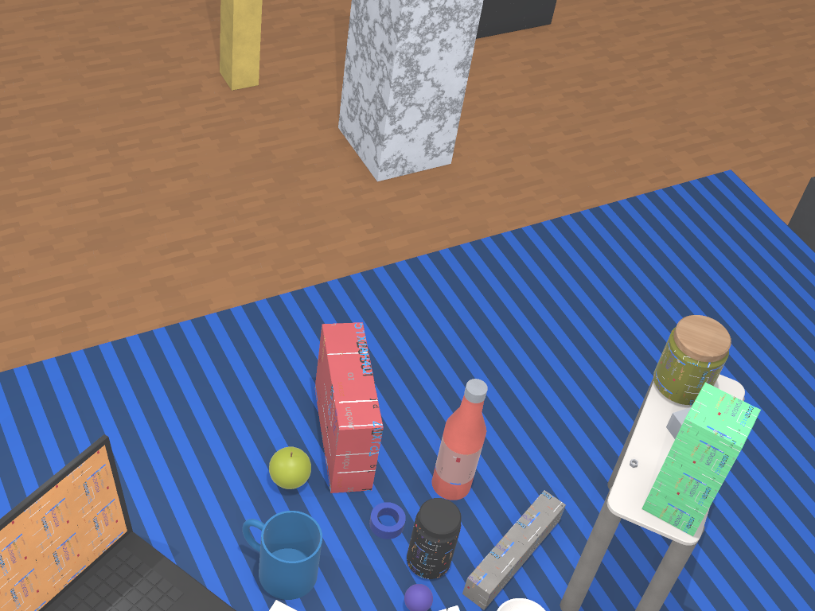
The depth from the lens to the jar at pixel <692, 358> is one hundred fifty-one centimetres.
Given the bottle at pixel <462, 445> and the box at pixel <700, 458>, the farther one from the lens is the bottle.
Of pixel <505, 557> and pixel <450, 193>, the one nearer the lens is pixel <505, 557>.
